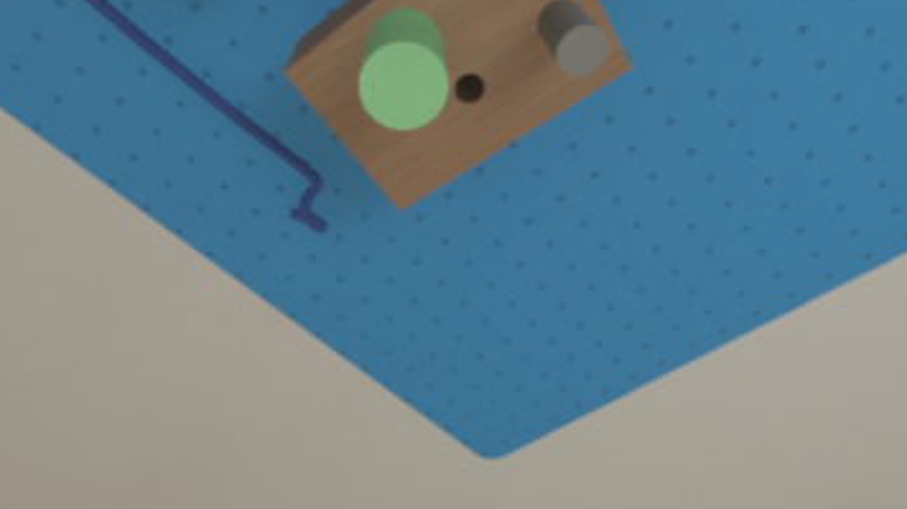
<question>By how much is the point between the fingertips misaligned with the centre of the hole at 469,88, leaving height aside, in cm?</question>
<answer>4.5</answer>
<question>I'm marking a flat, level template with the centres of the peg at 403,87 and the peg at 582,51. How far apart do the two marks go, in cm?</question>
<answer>4.9</answer>
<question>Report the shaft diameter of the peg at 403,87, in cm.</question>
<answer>2.4</answer>
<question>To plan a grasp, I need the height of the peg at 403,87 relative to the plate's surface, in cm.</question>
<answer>3.6</answer>
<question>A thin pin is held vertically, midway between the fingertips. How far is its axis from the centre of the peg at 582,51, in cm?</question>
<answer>7.7</answer>
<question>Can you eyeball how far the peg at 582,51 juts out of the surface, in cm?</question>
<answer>3.1</answer>
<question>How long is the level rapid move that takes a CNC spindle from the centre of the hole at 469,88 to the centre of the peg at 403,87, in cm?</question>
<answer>2.5</answer>
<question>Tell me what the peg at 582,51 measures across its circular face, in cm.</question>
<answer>1.4</answer>
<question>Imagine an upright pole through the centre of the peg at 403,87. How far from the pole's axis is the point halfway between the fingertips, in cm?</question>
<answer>5.4</answer>
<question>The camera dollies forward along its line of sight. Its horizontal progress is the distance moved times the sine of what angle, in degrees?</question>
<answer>35</answer>
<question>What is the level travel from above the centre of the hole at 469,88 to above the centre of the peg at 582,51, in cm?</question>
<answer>3.4</answer>
